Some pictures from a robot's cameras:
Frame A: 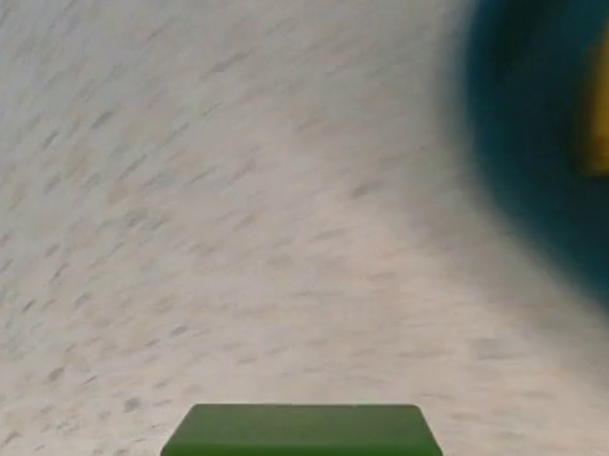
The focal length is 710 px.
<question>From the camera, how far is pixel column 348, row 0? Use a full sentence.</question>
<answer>Pixel column 348, row 0 is at a depth of 0.242 m.</answer>
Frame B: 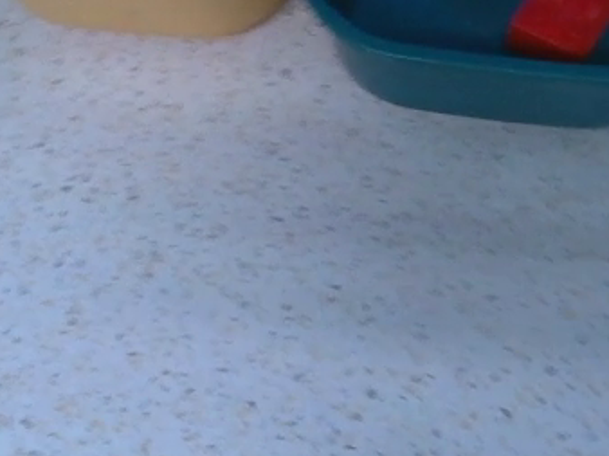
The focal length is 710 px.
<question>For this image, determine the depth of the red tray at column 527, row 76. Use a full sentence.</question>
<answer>The camera is separated from the red tray at column 527, row 76 by 0.230 m.</answer>
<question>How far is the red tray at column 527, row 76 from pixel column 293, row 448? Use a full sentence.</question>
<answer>A string stretched from the red tray at column 527, row 76 to pixel column 293, row 448 would measure 0.158 m.</answer>
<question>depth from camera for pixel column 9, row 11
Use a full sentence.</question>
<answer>Seen from the camera, pixel column 9, row 11 lies at a depth of 0.345 m.</answer>
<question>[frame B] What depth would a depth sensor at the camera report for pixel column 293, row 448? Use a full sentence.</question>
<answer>From where the picture was taken, pixel column 293, row 448 is about 0.267 m away.</answer>
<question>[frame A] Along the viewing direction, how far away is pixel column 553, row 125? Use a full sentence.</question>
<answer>The z-distance from the camera to pixel column 553, row 125 is 0.226 m.</answer>
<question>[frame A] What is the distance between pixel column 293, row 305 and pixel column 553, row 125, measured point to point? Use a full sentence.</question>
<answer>The distance of pixel column 293, row 305 from pixel column 553, row 125 is about 0.102 m.</answer>
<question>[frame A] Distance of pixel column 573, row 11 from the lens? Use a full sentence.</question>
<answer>As far as I can tell, pixel column 573, row 11 is 0.230 m from the camera.</answer>
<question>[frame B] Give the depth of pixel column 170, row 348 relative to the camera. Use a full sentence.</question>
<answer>The picture puts pixel column 170, row 348 at a depth of 0.285 m.</answer>
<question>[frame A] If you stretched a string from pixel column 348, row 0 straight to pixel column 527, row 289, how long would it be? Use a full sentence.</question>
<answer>Between pixel column 348, row 0 and pixel column 527, row 289, the distance is 0.113 m.</answer>
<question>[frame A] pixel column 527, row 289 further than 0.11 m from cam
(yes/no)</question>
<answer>yes</answer>
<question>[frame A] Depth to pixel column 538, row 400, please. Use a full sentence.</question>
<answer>As far as I can tell, pixel column 538, row 400 is 0.219 m from the camera.</answer>
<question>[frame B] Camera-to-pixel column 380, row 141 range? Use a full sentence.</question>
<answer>From where the picture was taken, pixel column 380, row 141 is about 0.300 m away.</answer>
